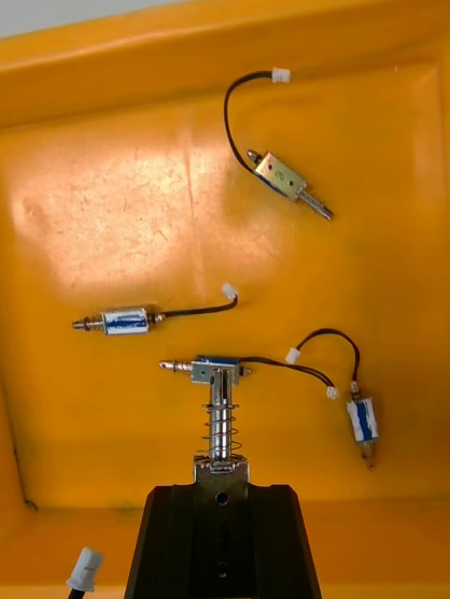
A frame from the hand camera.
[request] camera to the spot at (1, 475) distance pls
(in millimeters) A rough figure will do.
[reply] 294
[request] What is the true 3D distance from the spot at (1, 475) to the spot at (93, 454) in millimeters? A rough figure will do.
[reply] 65
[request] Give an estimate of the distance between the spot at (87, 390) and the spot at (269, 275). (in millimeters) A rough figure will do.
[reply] 148
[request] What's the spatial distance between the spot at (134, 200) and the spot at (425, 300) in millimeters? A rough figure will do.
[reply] 190
